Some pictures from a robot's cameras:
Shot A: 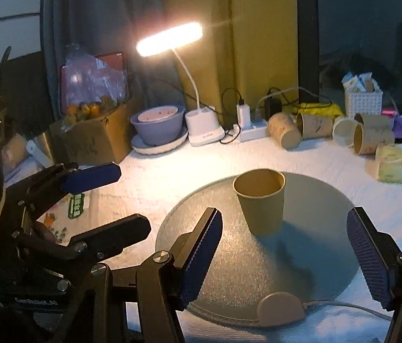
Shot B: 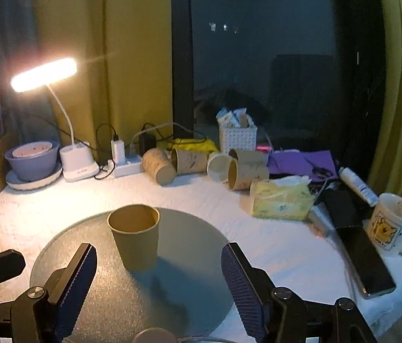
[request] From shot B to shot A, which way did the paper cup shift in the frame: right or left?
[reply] right
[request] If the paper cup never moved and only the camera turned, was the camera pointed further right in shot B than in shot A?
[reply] yes
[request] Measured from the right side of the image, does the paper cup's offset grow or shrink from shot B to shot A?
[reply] shrink
